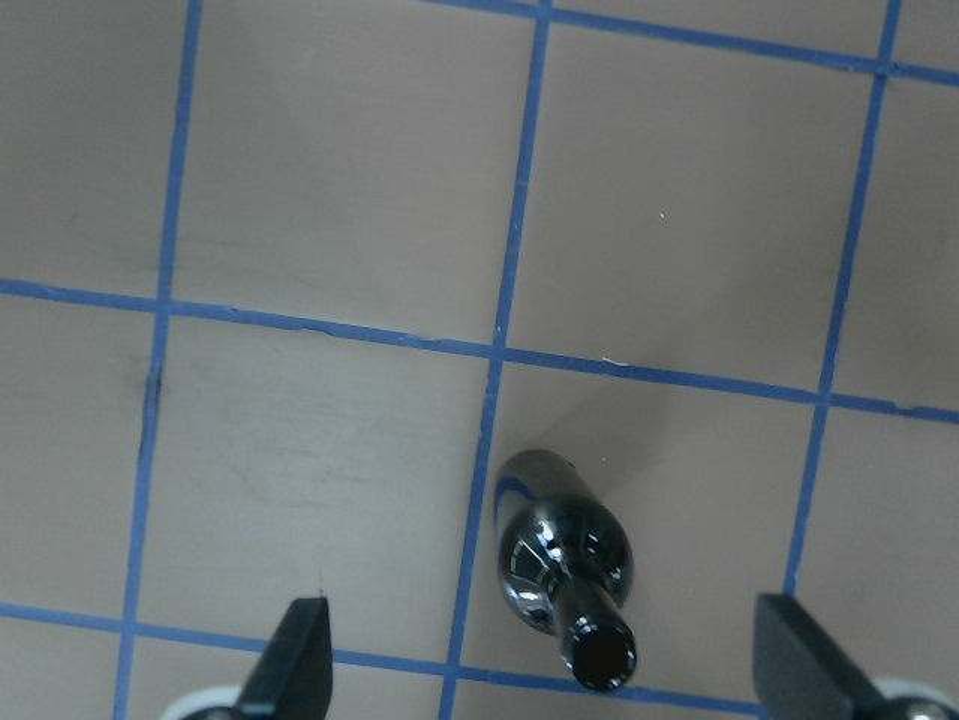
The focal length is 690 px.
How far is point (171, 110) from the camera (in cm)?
48.4
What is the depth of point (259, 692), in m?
0.112
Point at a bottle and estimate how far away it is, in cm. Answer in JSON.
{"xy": [564, 546], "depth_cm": 34.1}
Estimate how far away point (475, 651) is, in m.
0.515
